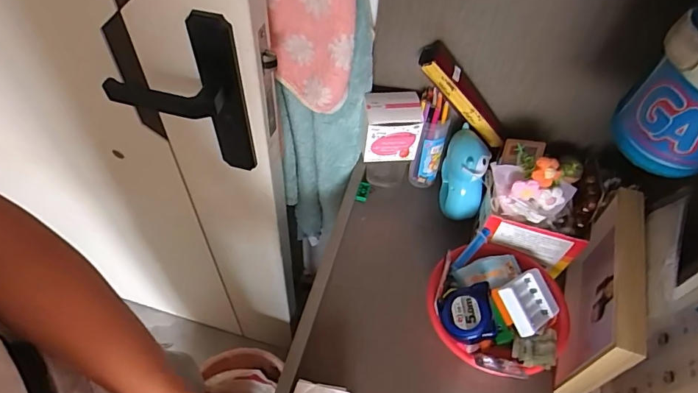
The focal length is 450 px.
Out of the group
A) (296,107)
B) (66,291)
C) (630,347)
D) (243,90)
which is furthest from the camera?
(296,107)

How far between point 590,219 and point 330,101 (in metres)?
0.371

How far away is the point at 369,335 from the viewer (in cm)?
62.3

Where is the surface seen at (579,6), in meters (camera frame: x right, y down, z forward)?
(0.272, -0.224, 0.547)

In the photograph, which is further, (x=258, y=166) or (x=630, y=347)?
(x=258, y=166)

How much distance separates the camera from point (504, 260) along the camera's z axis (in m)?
0.596

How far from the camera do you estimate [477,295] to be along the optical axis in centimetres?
55.9

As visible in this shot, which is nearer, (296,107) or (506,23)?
(506,23)

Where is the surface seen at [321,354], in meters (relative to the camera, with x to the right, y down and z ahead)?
(-0.038, 0.212, 0.598)

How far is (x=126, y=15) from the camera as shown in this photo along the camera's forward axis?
1.571 feet

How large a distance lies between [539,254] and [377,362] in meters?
0.263

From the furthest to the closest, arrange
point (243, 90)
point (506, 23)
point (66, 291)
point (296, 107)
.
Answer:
point (296, 107) > point (506, 23) > point (243, 90) > point (66, 291)

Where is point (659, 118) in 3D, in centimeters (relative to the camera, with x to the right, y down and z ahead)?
(26.3, -6.6, 39.2)

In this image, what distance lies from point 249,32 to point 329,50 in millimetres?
118

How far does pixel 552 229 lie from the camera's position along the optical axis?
1.937 feet

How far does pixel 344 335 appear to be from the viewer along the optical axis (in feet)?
2.039

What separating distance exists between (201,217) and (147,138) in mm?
170

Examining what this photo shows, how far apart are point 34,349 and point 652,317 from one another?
1.819ft

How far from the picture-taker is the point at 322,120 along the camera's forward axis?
655 millimetres

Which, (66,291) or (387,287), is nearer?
(66,291)

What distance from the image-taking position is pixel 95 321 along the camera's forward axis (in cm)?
32.2

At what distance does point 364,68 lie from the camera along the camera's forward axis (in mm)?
606

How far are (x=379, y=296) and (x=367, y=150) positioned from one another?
0.215m
